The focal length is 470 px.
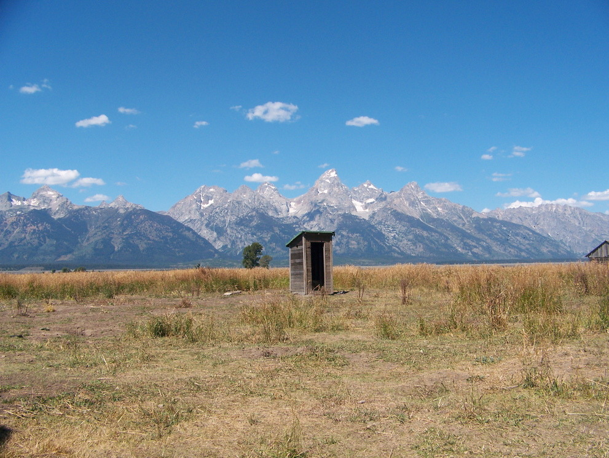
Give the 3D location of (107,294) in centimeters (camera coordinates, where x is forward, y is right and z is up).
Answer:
(2120, -893, -298)

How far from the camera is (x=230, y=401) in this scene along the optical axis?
5520 millimetres

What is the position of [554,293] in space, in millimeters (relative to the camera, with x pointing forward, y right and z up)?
(12148, 6488, -1674)

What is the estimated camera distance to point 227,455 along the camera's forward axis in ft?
13.4

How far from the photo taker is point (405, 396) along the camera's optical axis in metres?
5.66

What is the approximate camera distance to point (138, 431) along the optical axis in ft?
15.1

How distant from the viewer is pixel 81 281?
882 inches

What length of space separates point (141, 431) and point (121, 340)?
5.31 meters

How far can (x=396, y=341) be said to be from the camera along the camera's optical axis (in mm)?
9086

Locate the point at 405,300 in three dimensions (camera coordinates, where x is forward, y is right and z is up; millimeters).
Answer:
(15586, 3375, -2393)

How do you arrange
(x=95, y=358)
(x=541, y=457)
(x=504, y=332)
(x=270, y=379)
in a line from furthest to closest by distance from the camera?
(x=504, y=332), (x=95, y=358), (x=270, y=379), (x=541, y=457)

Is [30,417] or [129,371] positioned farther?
[129,371]

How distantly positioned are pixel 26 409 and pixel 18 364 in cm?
259

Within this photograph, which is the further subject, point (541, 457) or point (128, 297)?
point (128, 297)

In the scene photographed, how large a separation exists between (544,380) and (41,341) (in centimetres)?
911

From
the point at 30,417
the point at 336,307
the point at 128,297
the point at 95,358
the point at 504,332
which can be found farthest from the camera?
the point at 128,297

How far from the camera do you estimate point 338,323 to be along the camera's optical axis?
35.9 feet

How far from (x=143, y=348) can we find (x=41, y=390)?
279 cm

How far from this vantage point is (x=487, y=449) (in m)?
4.13

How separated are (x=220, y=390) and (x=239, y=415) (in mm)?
933

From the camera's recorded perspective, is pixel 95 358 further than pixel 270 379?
Yes

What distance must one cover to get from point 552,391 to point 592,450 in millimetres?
1572

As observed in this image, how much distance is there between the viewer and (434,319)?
11320 millimetres
